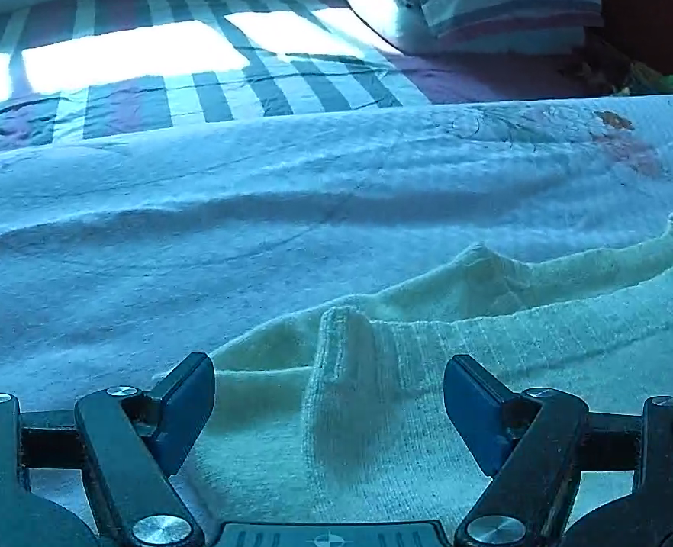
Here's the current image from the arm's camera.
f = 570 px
What's the front-to-back distance from the spot at pixel (69,82) to the spot at pixel (431,51), relative to the camera?
(1) 0.136m
(2) 0.195m
(3) 0.398m
(4) 0.278m
-> (2)
Find the depth of the spot at pixel (232,171).
(1) 0.149m
(2) 0.075m
(3) 0.296m
(4) 0.038m
-> (3)
Which has the larger distance to the camera, the spot at pixel (614,47) or the spot at pixel (42,239)?
(1) the spot at pixel (42,239)
(2) the spot at pixel (614,47)
-> (2)
What's the camera depth reading for the spot at pixel (258,65)?
(1) 0.615m
(2) 1.093m
-> (2)
distance from camera to the spot at pixel (279,160)?
(1) 0.309m
(2) 1.189m
(3) 2.334m
(4) 0.606m
-> (1)
